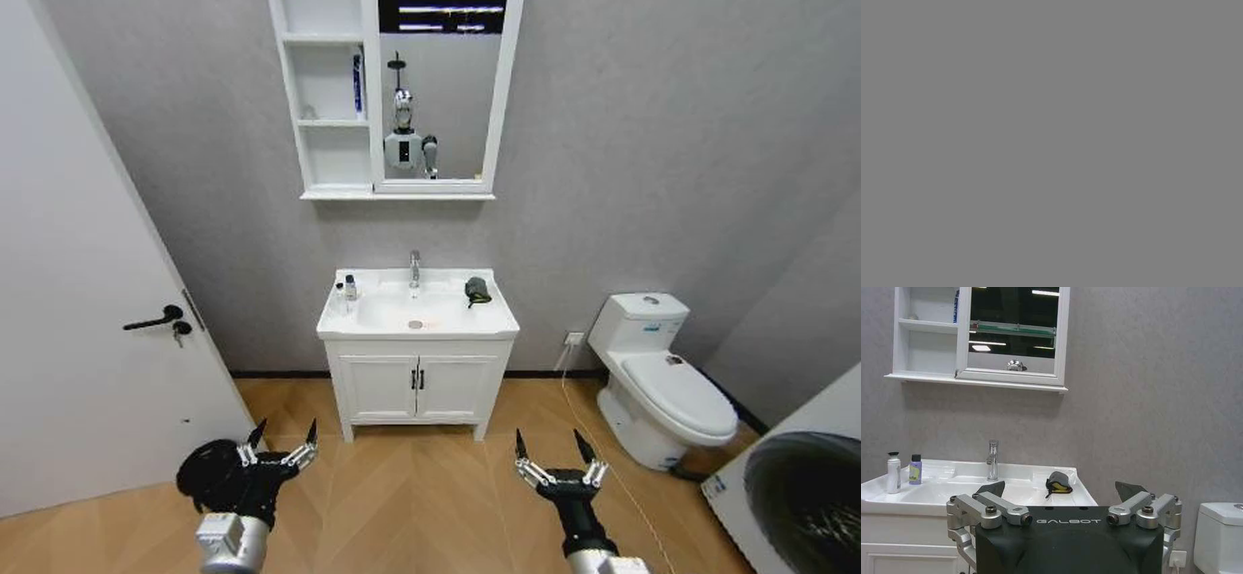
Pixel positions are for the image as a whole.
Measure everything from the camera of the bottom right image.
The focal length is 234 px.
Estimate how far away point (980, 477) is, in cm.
112.8
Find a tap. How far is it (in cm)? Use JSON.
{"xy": [993, 457], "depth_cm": 108.0}
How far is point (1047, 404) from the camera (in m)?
1.167
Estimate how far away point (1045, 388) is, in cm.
104.8
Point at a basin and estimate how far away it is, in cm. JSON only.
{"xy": [951, 487], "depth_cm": 103.3}
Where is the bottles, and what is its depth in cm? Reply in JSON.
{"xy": [894, 473], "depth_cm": 83.3}
